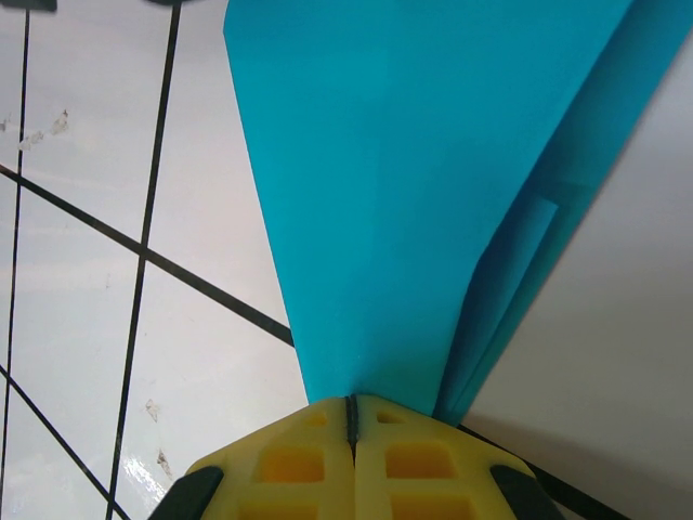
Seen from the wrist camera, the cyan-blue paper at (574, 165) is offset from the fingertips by 3.3 centimetres to the right.
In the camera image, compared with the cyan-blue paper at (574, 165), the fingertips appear lower.
